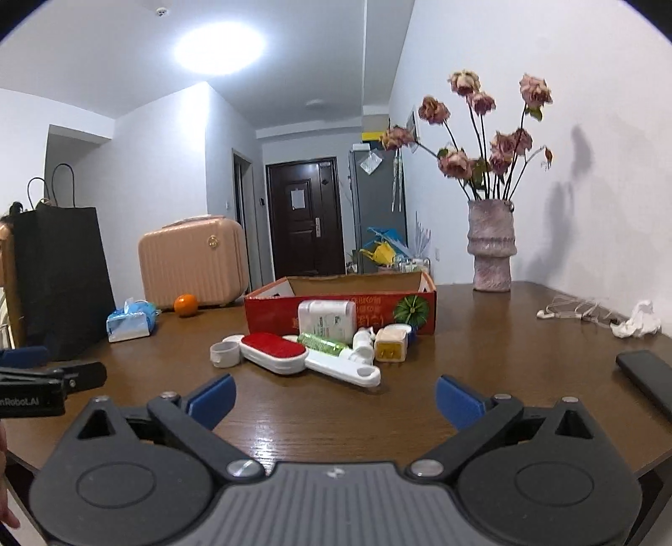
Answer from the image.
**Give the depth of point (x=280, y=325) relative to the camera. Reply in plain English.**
Maybe 54 cm.

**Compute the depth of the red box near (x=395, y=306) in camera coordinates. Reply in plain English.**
Somewhere near 49 cm.

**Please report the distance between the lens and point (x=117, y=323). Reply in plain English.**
Point (x=117, y=323) sits about 56 cm away.

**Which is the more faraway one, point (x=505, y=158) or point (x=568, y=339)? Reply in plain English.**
Point (x=505, y=158) lies farther out.

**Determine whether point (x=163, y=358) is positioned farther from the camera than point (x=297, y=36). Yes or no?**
no

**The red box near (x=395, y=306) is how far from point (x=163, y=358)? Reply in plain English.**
Around 40 cm.

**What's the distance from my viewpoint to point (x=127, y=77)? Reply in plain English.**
Roughly 195 cm.

